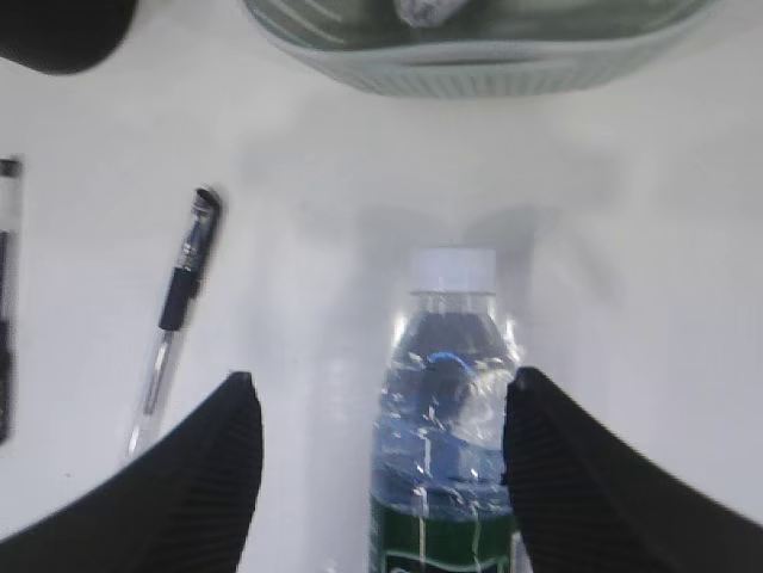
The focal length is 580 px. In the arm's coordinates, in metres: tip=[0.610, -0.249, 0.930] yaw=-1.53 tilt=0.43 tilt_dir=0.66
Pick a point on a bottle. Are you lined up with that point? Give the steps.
Bottle: at (448, 394)
Where the gripper would land: (441, 313)
Gap right in the image ≈ 0.004 m
Gap up in the image ≈ -0.028 m
Image right, in the arm's axes = (cos(yaw), sin(yaw)) = (cos(-1.53), sin(-1.53)) = (0.041, -0.999)
Image up, in the arm's axes = (-sin(yaw), cos(yaw)) = (0.999, 0.041)
Move = gap right * image right + gap up * image up = 0.004 * (0.041, -0.999) + (-0.028) * (0.999, 0.041) = (-0.028, -0.005) m
Goal = tip + move = (0.610, -0.249) + (-0.028, -0.005) = (0.582, -0.254) m
Distance to move = sqrt((-0.028)^2 + (-0.005)^2) = 0.028 m
Lined up (within 0.02 m)? 0.028 >= 0.02, so no
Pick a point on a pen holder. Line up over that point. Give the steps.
Pen holder: at (61, 30)
Where the gripper would land: (441, 313)
Gap right in the image ≈ -0.174 m
Gap up in the image ≈ 0.118 m
Image right, in the arm's axes = (cos(yaw), sin(yaw)) = (cos(-1.53), sin(-1.53)) = (0.041, -0.999)
Image up, in the arm's axes = (-sin(yaw), cos(yaw)) = (0.999, 0.041)
Move = gap right * image right + gap up * image up = -0.174 * (0.041, -0.999) + 0.118 * (0.999, 0.041) = (0.111, 0.179) m
Goal = tip + move = (0.610, -0.249) + (0.111, 0.179) = (0.721, -0.070) m
Distance to move = sqrt(0.111^2 + 0.179^2) = 0.211 m
Lined up before moving (within 0.02 m)? 0.211 >= 0.02, so no
